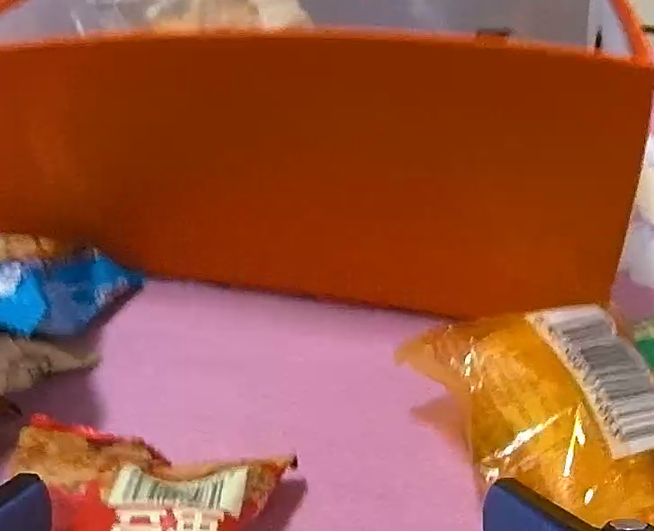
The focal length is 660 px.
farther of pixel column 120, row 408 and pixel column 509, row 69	pixel column 120, row 408
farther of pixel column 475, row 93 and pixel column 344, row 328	pixel column 344, row 328
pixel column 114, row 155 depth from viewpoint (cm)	23.0
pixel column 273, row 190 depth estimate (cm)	22.2
